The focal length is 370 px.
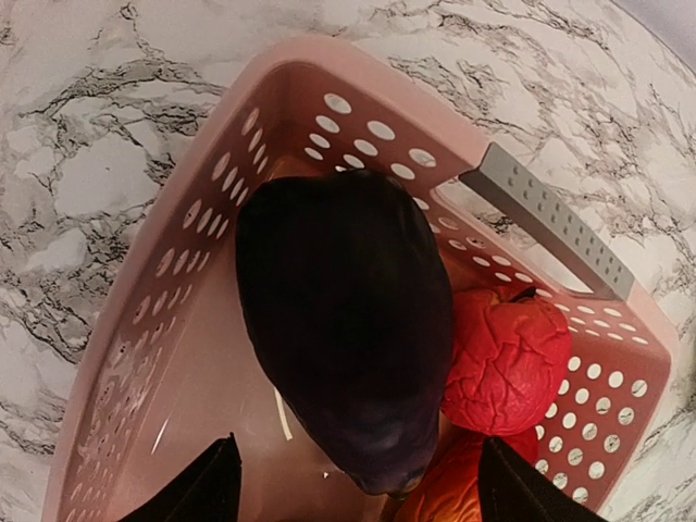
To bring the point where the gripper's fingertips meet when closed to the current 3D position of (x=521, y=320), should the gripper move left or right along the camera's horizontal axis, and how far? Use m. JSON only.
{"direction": "right", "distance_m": 0.061}

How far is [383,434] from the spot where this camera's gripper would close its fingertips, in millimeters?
22

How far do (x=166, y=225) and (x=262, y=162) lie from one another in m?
0.066

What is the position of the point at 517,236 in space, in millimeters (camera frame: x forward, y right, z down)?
(193, 92, -18)

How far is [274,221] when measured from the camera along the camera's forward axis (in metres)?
0.105

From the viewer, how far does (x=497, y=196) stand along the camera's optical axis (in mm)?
103

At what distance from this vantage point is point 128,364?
99 millimetres

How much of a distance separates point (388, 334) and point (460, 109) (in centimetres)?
14.0

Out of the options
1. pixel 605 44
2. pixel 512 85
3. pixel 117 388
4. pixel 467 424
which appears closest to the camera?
pixel 117 388

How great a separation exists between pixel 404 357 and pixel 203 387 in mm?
104

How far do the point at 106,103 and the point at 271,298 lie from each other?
5.51 inches

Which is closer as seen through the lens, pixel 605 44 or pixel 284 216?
pixel 284 216

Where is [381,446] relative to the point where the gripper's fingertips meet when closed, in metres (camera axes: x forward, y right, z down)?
(0.023, 0.008, 0.008)

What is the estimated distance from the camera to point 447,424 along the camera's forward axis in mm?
177

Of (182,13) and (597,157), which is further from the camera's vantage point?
(597,157)

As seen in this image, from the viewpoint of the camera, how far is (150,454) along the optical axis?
0.152 meters

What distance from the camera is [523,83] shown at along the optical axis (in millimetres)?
192

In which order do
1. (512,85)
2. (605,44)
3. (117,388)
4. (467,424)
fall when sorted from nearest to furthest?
(117,388) < (467,424) < (512,85) < (605,44)

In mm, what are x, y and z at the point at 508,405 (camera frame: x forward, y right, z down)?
(128, 60, 53)

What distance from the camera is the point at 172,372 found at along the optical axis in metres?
0.153

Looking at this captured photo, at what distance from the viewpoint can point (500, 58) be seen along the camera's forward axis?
0.188 meters

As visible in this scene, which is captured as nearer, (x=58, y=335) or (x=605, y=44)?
(x=58, y=335)

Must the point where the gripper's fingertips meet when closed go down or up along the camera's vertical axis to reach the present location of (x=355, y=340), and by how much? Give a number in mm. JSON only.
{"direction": "up", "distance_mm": 32}

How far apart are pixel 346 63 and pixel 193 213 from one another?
57mm

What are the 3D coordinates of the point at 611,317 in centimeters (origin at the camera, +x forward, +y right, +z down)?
(13.0, 11.0, 2.1)

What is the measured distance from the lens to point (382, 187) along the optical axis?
109 mm
